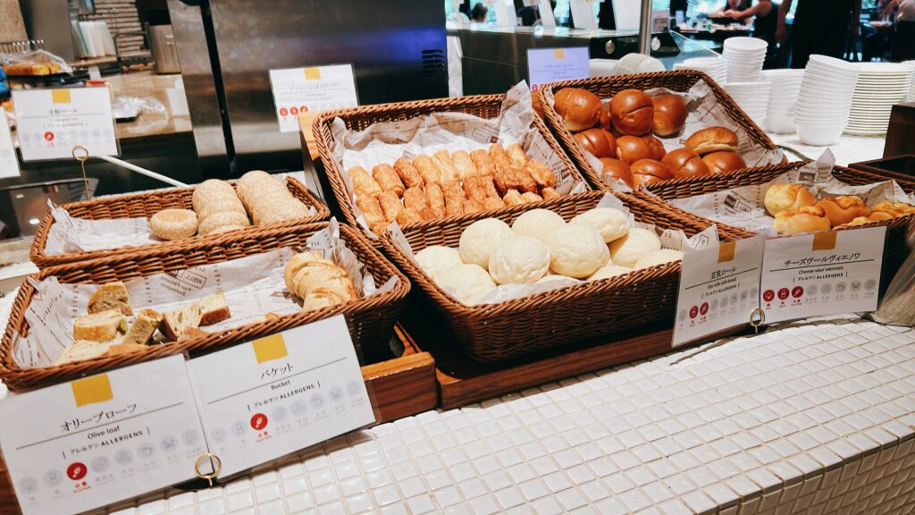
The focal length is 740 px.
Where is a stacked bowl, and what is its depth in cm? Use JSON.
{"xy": [825, 100], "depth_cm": 141.9}
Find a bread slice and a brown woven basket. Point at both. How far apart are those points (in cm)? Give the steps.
Bread slice: pixel (195, 316), depth: about 81.9 cm
Brown woven basket: pixel (551, 304), depth: about 72.6 cm
Difference in the image plane: about 38.2 cm
Depth difference = 81.9 - 72.6 = 9.3 cm
Total distance = sqrt(difference in the image plane^2 + depth difference^2) = sqrt(38.2^2 + 9.3^2) = 39.3 cm
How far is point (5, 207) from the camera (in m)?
1.133
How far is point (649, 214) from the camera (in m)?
0.940
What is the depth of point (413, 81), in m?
1.330
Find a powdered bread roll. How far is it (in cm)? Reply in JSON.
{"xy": [577, 251], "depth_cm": 82.0}
